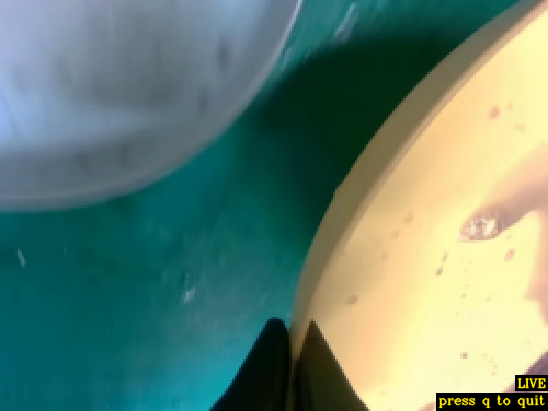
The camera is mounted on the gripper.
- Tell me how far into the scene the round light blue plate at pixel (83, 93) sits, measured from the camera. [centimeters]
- Around 13.4cm
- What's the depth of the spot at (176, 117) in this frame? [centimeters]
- Around 14.0cm
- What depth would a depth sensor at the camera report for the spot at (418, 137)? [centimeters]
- Around 8.9cm
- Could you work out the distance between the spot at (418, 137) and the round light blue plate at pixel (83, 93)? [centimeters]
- Around 11.4cm
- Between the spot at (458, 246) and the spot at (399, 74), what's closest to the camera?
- The spot at (458, 246)
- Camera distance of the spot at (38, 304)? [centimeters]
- Around 16.1cm
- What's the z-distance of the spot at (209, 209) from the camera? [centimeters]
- Around 15.9cm
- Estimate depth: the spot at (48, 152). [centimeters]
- Around 13.7cm
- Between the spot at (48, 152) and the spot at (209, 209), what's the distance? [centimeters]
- Around 6.2cm
